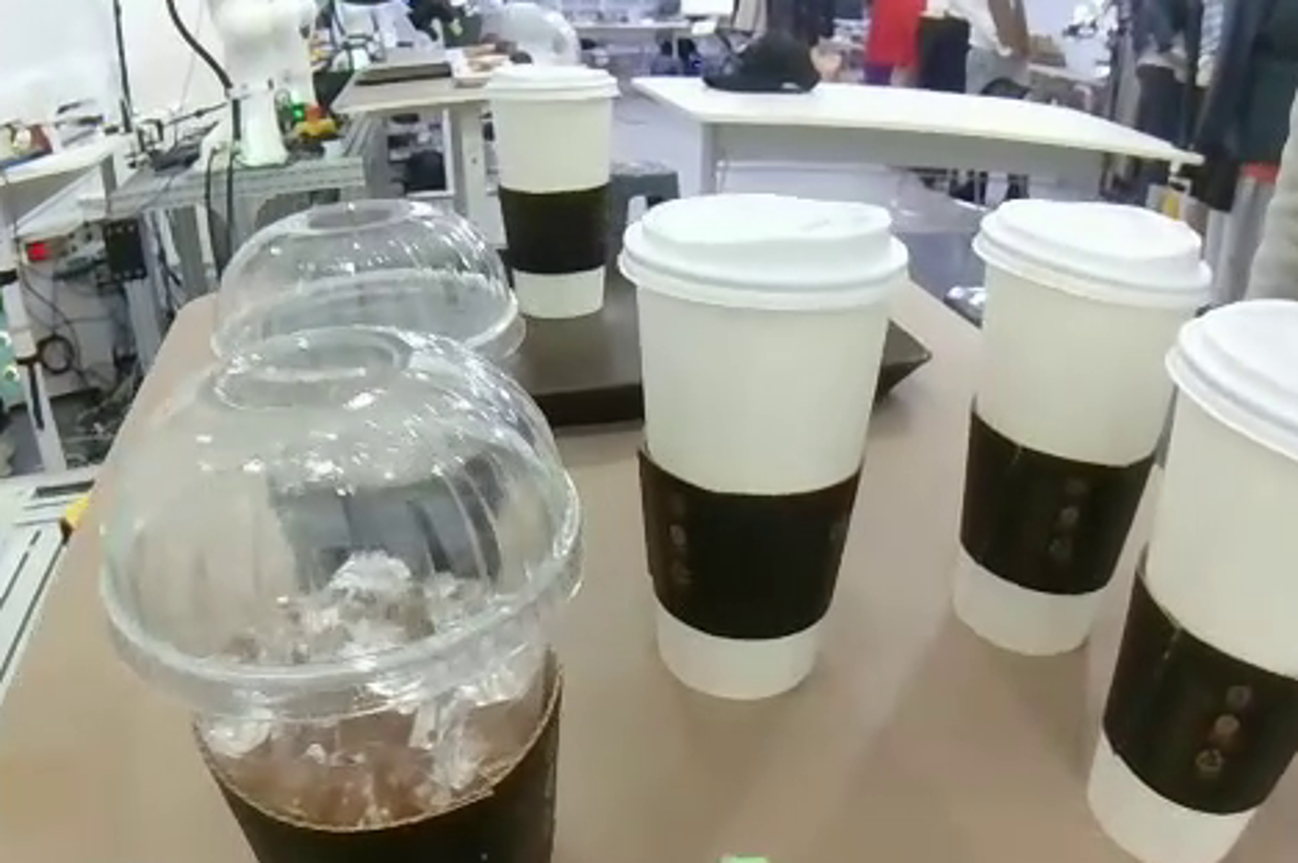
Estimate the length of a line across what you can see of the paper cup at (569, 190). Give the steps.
Physical size ≈ 7.1 cm
Edges: (499, 190), (607, 190)
Apparent size = 607 - 499 = 108 px
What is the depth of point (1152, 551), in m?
0.25
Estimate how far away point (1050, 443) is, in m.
0.31
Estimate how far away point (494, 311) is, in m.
0.27
